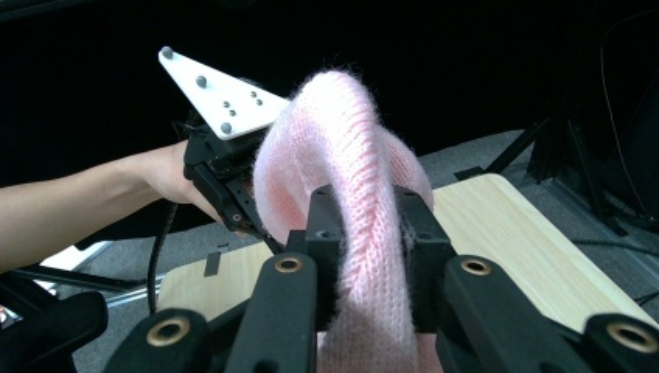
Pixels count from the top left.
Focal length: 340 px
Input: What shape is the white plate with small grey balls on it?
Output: The white plate is roughly triangular.
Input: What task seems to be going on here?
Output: Handling a knitted garment
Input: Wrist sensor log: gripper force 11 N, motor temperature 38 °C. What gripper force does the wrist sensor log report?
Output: 11 N
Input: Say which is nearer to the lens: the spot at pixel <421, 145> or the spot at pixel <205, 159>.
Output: spot at pixel <205, 159>
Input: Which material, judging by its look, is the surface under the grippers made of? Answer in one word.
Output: Wood
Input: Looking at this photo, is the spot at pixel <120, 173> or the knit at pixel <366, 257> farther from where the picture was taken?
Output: spot at pixel <120, 173>
